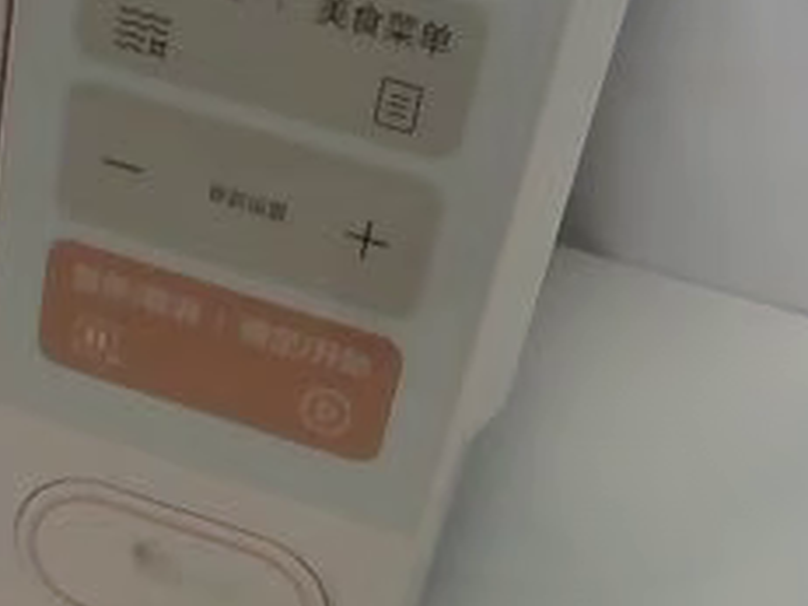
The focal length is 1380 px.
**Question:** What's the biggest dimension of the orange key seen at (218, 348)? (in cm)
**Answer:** Approximately 5.9 centimetres

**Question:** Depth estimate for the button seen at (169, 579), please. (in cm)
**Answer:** Approximately 24.1 centimetres

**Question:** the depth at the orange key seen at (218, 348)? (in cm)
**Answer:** Approximately 21.9 centimetres

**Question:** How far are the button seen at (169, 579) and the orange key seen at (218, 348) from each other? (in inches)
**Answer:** Approximately 1.9 inches

